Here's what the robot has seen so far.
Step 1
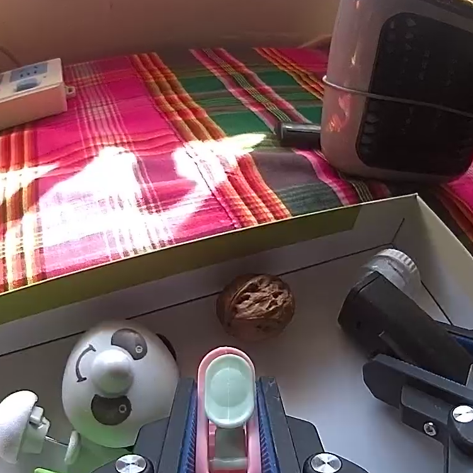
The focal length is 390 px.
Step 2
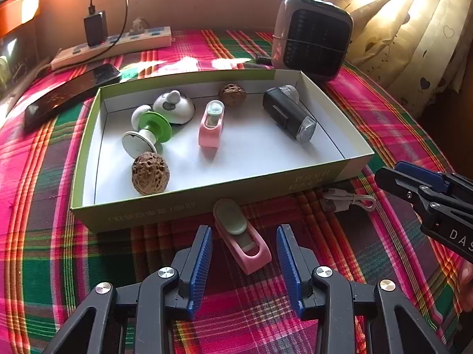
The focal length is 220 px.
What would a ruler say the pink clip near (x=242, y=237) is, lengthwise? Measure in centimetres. About 4.9 centimeters
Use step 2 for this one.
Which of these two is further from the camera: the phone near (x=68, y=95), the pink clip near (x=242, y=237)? The phone
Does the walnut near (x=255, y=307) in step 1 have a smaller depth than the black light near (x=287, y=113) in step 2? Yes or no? Yes
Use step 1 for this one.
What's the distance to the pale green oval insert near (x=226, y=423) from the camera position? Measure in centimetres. About 10.0 centimeters
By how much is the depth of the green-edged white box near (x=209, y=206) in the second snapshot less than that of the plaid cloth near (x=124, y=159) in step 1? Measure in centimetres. 8.1 centimeters
